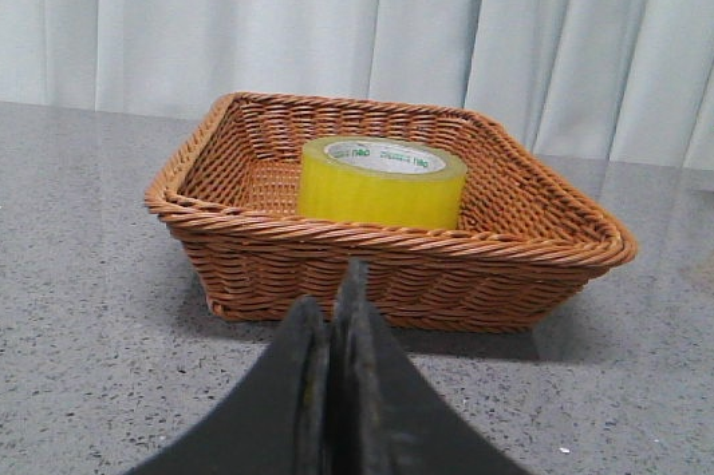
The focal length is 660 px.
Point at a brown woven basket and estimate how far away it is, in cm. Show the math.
Position in the image: (529, 242)
Opposite edges: (146, 201), (622, 224)
Size in the image = √((622 - 146)² + (224 - 201)²) = 477 px
Physical size ≈ 23.9 cm
Depth = focal length × physical size / size in the image = 660 × 23.9 / 477 = 33.1 cm
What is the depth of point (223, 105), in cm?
54.3
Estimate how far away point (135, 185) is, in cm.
53.1
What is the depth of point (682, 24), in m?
0.758
